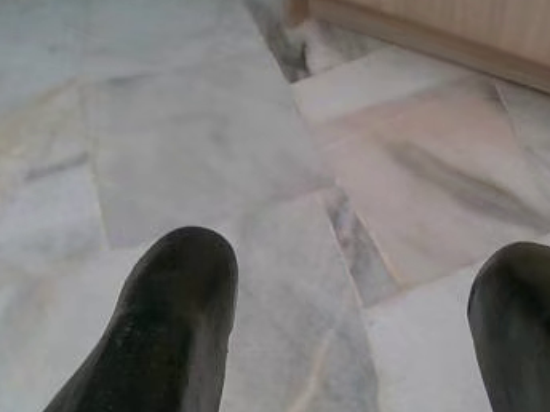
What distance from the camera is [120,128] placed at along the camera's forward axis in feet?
3.35

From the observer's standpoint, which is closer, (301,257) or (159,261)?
(159,261)

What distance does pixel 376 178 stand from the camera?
0.90 metres

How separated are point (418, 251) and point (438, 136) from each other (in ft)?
0.69

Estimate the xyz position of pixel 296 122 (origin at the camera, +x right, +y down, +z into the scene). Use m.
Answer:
(0.033, -0.125, 0.986)

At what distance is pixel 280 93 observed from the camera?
103.2 cm

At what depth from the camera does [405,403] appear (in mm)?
680

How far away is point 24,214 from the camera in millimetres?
923

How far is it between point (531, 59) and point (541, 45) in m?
0.03

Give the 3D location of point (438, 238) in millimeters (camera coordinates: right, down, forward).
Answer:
(210, 43, 819)

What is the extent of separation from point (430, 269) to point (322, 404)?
0.22 metres

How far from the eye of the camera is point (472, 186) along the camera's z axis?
86.9cm

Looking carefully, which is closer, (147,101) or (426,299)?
(426,299)

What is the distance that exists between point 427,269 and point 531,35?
1.146 feet

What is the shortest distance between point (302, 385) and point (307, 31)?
2.161 ft

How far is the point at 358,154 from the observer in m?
0.93

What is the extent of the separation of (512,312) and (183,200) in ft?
2.73

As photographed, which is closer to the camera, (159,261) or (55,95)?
(159,261)

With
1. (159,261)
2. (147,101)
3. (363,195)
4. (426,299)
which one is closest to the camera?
(159,261)

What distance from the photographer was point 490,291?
3.85 inches

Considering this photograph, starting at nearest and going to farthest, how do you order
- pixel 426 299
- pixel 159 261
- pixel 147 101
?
pixel 159 261, pixel 426 299, pixel 147 101

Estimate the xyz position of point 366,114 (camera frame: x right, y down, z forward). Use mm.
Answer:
(139, -137, 980)

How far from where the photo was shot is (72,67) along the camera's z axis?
1.14 metres
